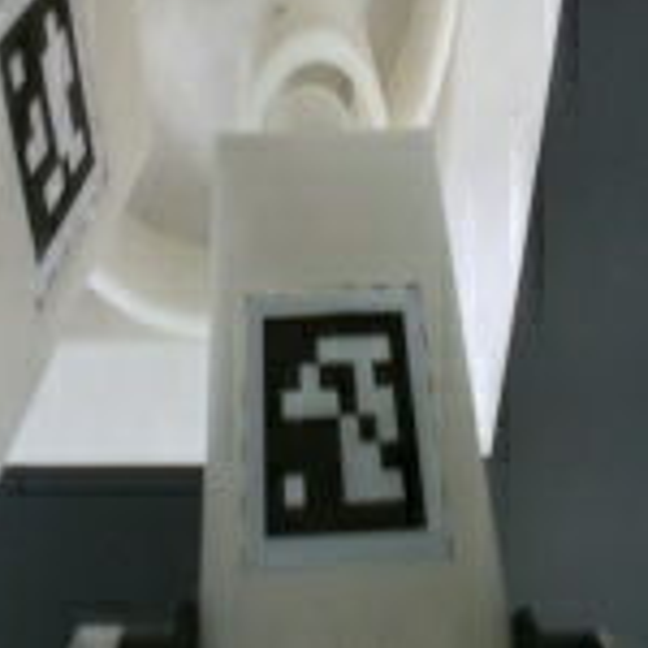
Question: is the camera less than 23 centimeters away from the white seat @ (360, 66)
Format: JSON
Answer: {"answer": true}

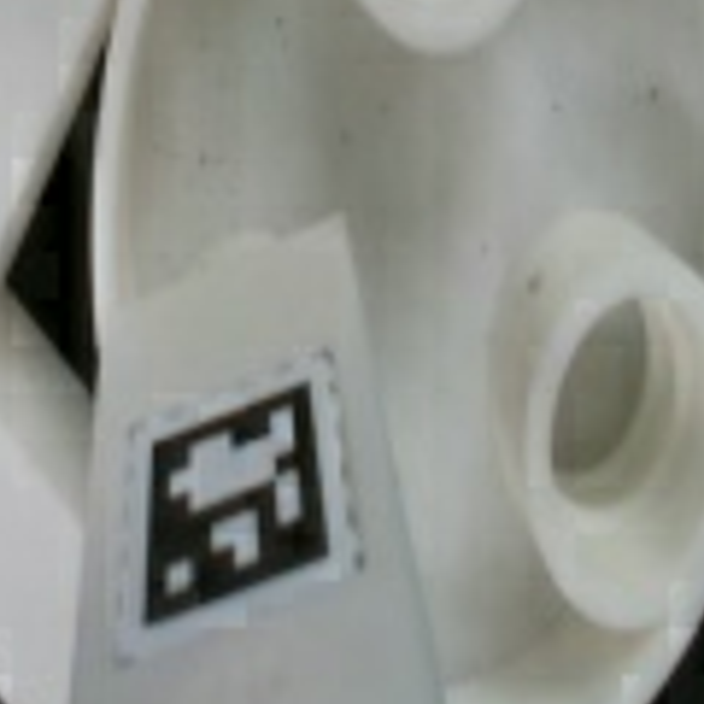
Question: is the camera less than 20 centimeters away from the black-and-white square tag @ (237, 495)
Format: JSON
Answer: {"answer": true}

